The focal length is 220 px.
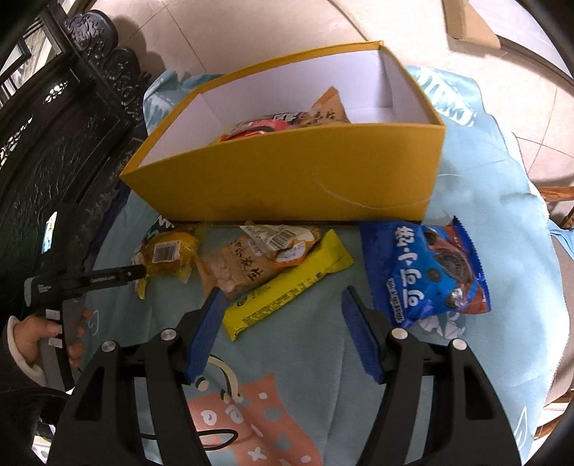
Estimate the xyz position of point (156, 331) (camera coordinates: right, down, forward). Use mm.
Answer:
(-160, 122, 223)

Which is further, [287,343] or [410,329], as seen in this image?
[287,343]

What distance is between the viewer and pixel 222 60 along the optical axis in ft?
1.057

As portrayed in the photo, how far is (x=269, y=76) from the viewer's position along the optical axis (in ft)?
0.909

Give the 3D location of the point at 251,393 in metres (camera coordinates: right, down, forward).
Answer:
(-0.029, 0.136, 0.151)

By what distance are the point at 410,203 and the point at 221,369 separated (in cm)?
21.6

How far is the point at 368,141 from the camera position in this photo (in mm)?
114

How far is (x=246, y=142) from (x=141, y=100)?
414 millimetres

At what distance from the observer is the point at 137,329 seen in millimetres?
233

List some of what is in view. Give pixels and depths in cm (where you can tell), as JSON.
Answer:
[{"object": "brown packet", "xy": [244, 269], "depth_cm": 20.4}, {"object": "clear-wrapped yellow cake", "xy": [169, 251]}, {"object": "yellow box", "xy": [287, 186], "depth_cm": 17.0}, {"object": "blue cookie bag", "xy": [427, 269], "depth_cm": 12.7}, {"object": "pale teal cloth", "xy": [309, 358], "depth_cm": 16.1}, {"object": "long yellow bar", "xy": [291, 287], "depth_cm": 18.3}]

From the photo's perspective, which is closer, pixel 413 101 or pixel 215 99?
pixel 413 101

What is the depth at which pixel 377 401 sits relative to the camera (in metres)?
0.122

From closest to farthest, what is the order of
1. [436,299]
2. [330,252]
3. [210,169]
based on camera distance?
[436,299] → [210,169] → [330,252]

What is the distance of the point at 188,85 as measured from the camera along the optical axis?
36.1 cm

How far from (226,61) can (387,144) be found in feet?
1.308

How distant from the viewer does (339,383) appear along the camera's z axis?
0.465ft

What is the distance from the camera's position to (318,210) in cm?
19.0

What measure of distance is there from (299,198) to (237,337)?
0.141 meters
